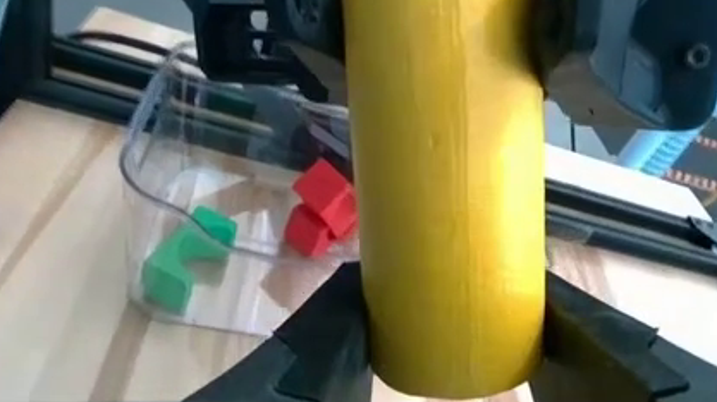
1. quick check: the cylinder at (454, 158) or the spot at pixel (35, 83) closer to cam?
cylinder at (454, 158)
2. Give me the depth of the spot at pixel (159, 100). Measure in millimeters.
349
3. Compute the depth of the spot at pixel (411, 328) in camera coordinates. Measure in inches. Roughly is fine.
3
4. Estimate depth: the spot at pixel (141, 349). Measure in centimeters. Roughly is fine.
33
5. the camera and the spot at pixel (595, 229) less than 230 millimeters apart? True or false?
False
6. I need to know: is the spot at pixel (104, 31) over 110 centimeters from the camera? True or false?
False
